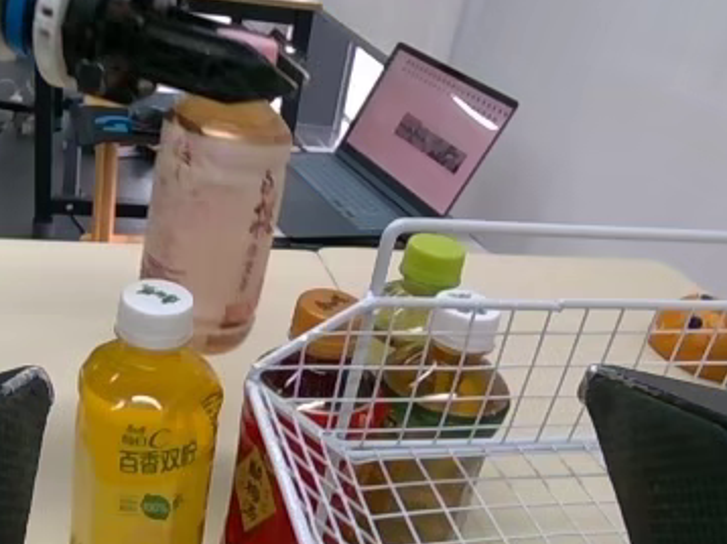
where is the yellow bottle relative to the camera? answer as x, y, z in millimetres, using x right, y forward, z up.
(-45, 314, -31)
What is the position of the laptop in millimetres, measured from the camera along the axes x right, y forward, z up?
(238, 1129, 270)
